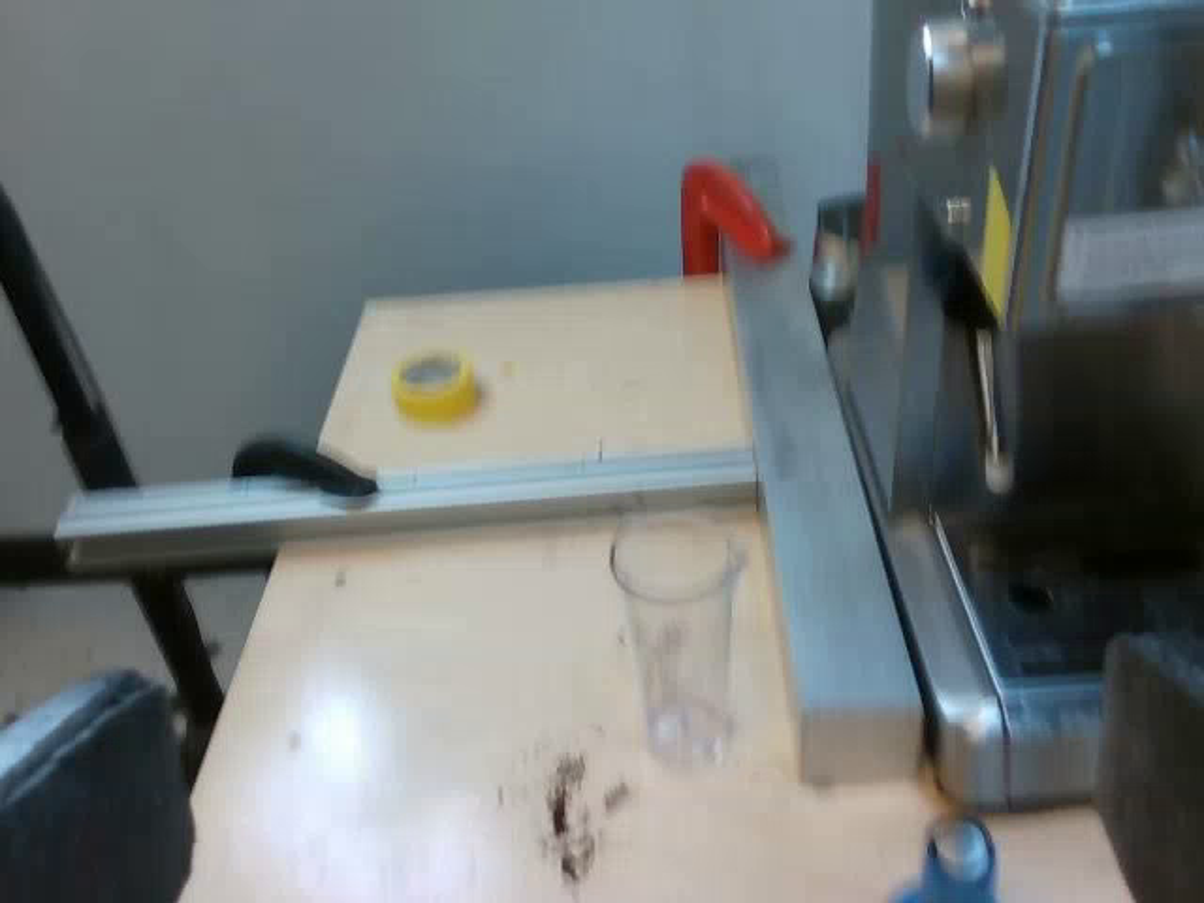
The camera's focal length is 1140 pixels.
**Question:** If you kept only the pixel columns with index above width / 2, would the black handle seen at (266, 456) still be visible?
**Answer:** no

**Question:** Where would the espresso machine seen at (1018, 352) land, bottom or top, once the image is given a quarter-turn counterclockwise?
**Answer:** top

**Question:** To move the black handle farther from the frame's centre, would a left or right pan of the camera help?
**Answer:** right

